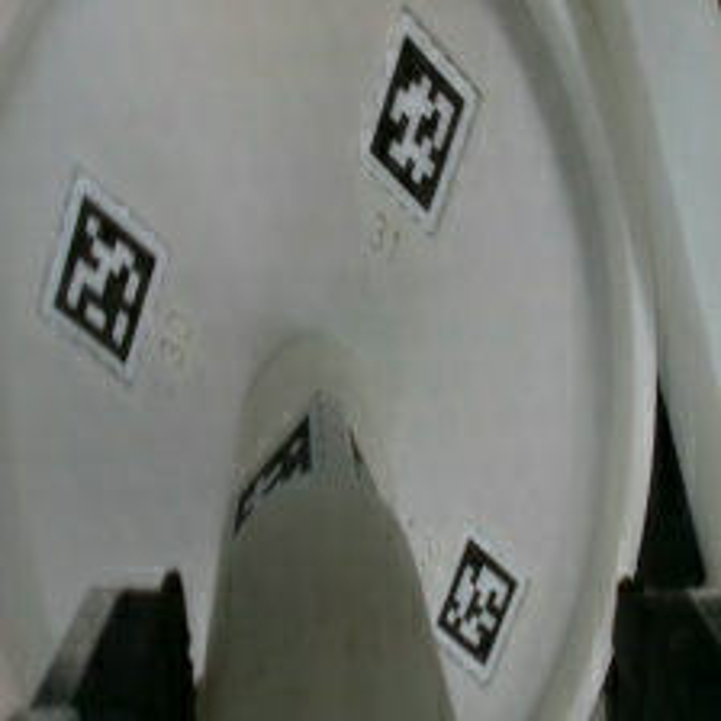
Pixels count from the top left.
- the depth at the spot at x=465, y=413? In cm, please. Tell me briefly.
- Looking through the camera, the spot at x=465, y=413 is about 15.3 centimeters away.
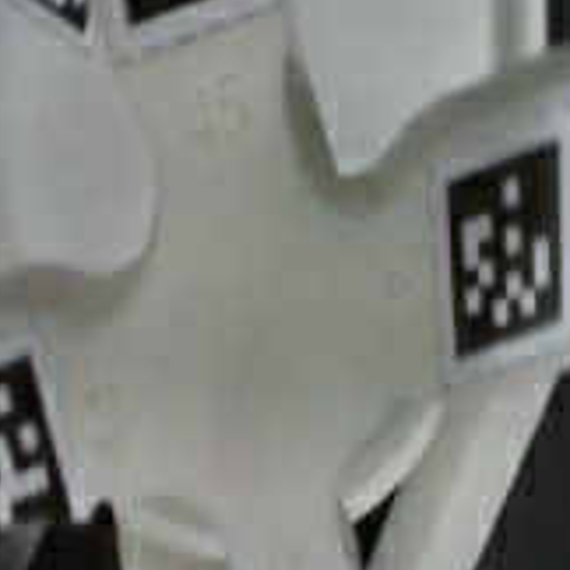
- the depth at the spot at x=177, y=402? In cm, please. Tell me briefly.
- Looking through the camera, the spot at x=177, y=402 is about 9.6 centimeters away.
